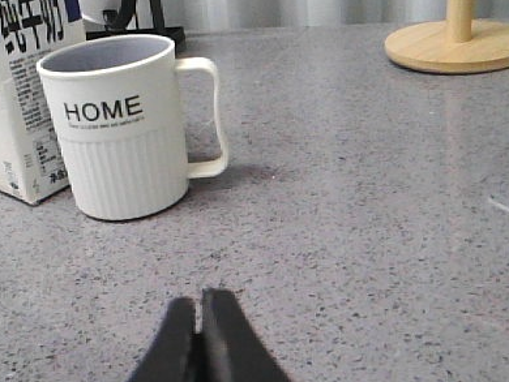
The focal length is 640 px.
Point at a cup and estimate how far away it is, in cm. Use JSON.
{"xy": [111, 89], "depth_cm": 34.9}
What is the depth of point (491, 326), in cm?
27.0
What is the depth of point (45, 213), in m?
0.419
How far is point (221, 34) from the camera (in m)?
0.787
